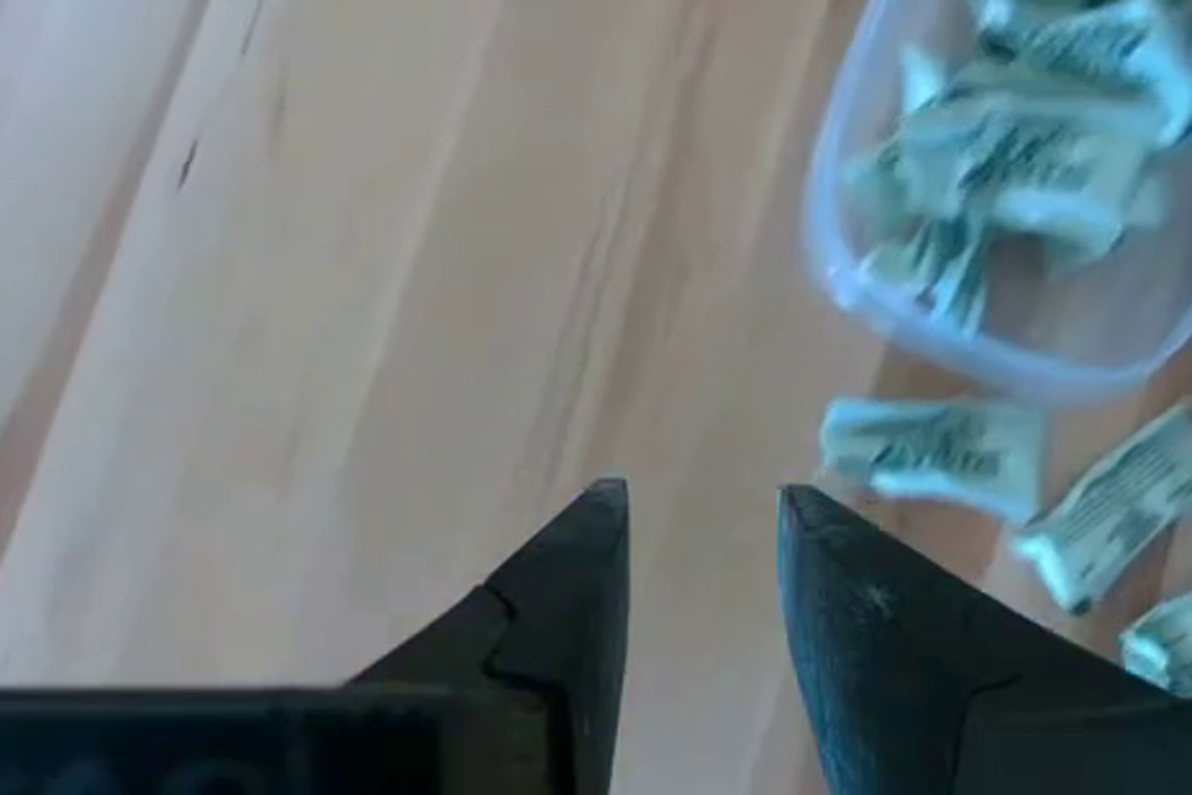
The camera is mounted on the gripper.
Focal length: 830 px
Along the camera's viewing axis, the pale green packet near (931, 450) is 9in out.
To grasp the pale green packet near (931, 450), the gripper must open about 1in.
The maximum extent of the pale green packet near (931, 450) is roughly 2in.
